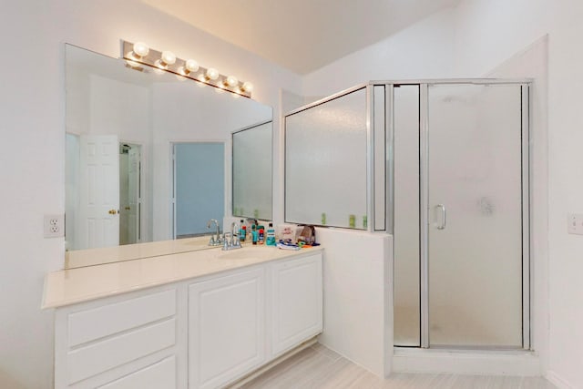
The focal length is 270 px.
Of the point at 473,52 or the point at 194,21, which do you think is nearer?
the point at 194,21

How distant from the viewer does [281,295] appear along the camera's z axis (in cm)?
192

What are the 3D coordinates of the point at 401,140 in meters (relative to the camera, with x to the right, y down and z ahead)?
(0.83, -0.41, 2.05)

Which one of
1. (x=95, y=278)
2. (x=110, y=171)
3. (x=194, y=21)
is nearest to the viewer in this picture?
(x=95, y=278)

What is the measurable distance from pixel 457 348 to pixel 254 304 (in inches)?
58.9

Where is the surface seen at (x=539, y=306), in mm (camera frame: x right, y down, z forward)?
(1663, 751, 1823)

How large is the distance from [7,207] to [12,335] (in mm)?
643

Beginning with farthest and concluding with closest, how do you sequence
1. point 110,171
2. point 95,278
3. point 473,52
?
point 473,52 > point 110,171 > point 95,278

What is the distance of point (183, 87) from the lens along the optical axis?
204 cm

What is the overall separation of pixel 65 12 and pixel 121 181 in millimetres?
986

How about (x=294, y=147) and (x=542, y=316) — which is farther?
(x=294, y=147)

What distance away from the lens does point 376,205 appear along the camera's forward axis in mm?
2059

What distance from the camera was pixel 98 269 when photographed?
1.57 m

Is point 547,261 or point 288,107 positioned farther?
point 288,107

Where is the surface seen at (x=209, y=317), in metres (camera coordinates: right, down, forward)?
(-0.46, 0.69, 1.52)

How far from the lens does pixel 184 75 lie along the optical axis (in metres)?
2.02

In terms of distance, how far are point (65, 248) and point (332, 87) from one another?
2640 mm

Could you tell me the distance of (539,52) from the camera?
1.79 metres

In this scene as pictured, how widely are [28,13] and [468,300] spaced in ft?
10.6

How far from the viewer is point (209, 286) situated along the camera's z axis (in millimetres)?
1530

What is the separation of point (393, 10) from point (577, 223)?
2.08m

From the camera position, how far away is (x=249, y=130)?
2.54 m

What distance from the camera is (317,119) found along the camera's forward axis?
2502 mm
